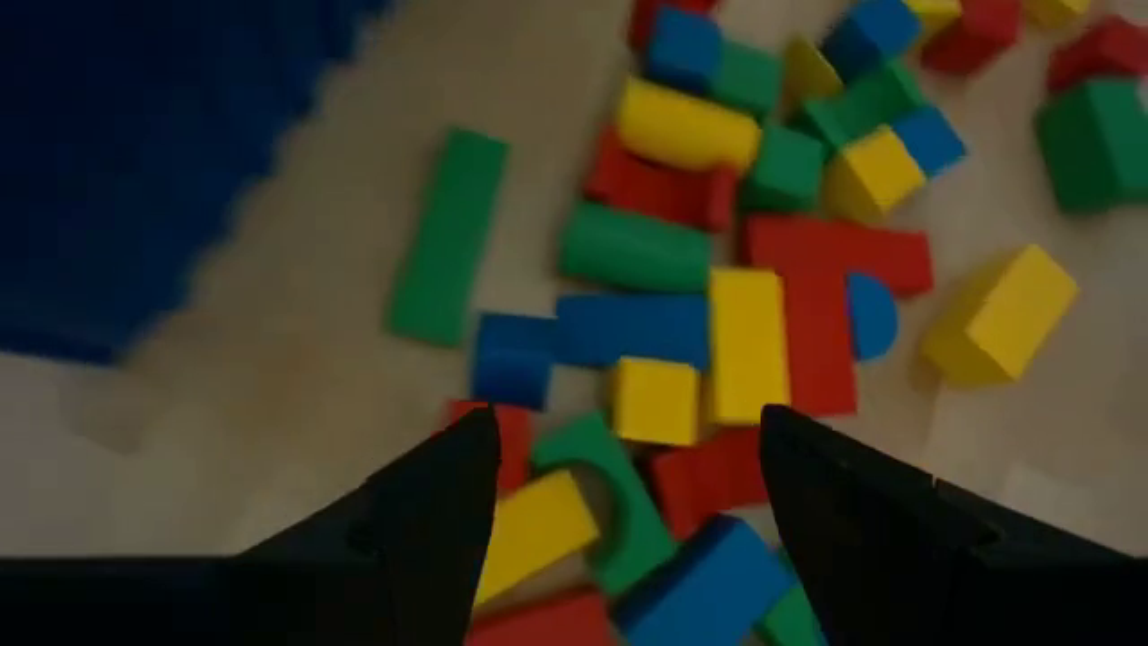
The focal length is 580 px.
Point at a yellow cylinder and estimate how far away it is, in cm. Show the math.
Position in the image: (678, 131)
Opposite edges: (619, 110), (753, 155)
Size in pixels = √((753 - 619)² + (155 - 110)²) = 141 px
Actual size ≈ 6.2 cm
Distance from the camera = focal length · actual size / size in pixels = 580 · 6.2 / 141 = 25.5 cm
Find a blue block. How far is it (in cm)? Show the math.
Position in the image: (612, 325)
Opposite edges: (558, 329), (706, 333)
Size in pixels = √((706 - 558)² + (333 - 329)²) = 148 px
Actual size ≈ 6.3 cm
Distance from the camera = focal length · actual size / size in pixels = 580 · 6.3 / 148 = 24.7 cm
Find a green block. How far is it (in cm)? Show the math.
Position in the image: (440, 266)
Opposite edges: (421, 340), (472, 131)
Size in pixels = √((472 - 421)² + (340 - 131)²) = 215 px
Actual size ≈ 9.4 cm
Distance from the camera = focal length · actual size / size in pixels = 580 · 9.4 / 215 = 25.4 cm
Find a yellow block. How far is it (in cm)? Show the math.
Position in the image: (994, 325)
Opposite edges: (950, 383), (1050, 259)
Size in pixels = √((1050 - 950)² + (383 - 259)²) = 159 px
Actual size ≈ 7.2 cm
Distance from the camera = focal length · actual size / size in pixels = 580 · 7.2 / 159 = 26.3 cm
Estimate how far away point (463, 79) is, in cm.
27.4
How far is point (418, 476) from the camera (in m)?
0.074
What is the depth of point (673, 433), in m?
0.230
